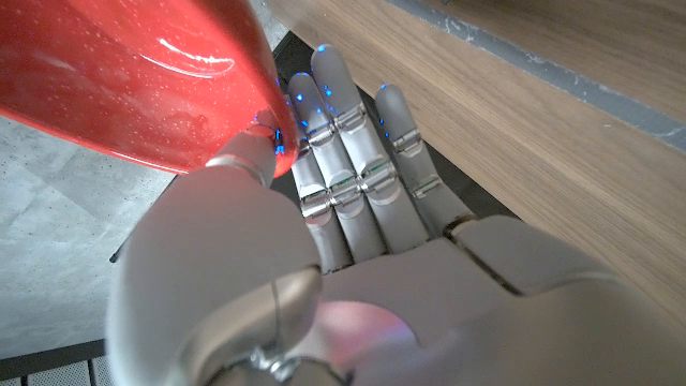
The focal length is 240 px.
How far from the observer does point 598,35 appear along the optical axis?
15.0cm

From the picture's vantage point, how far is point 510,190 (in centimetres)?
35.5

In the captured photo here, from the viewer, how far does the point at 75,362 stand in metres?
1.055

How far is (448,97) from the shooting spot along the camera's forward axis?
31.6cm

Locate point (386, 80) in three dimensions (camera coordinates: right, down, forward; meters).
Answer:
(0.088, -0.196, 0.430)

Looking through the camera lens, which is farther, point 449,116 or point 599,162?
point 449,116

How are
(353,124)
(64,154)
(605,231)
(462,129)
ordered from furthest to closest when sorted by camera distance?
(64,154) → (462,129) → (605,231) → (353,124)

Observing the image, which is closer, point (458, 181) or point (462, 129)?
point (462, 129)

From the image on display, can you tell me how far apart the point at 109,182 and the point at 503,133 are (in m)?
1.016

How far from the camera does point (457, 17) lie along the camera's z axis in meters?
0.221

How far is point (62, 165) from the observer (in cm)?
65.0

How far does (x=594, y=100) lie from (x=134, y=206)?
1.121 metres

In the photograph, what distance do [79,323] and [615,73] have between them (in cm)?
165.4

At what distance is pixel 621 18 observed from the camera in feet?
0.449

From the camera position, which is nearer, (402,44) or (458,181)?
(402,44)

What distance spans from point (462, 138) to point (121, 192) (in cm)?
99.4

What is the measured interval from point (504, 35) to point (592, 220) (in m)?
0.217

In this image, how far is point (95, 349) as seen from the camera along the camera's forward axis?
1122 mm

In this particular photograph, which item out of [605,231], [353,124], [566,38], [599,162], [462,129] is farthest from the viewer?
[462,129]

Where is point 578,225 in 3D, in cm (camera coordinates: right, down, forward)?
(29.4, 2.9, 29.1)

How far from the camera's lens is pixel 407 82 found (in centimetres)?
37.1

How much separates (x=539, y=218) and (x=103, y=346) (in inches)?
68.68

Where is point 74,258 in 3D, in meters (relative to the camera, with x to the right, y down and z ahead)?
(-0.918, 0.191, 0.832)
